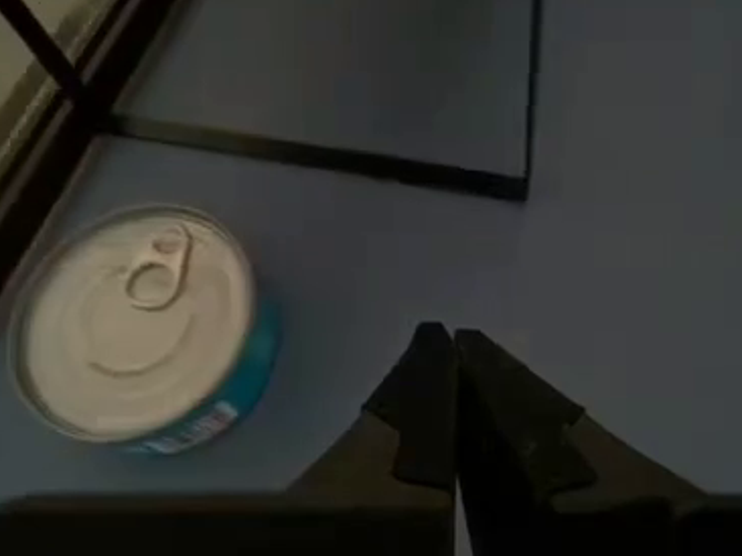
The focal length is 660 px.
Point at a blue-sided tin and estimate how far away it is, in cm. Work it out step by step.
Position in the image: (144, 325)
Opposite edges: (24, 400), (254, 276)
Apparent size = √((254 − 24)² + (400 − 276)²) = 261 px
Actual size ≈ 8.9 cm
Distance from the camera = focal length × actual size ÷ apparent size = 660 × 8.9 ÷ 261 = 22.5 cm
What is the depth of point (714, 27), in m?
0.28
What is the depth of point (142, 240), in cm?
24.1
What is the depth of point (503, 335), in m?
0.24
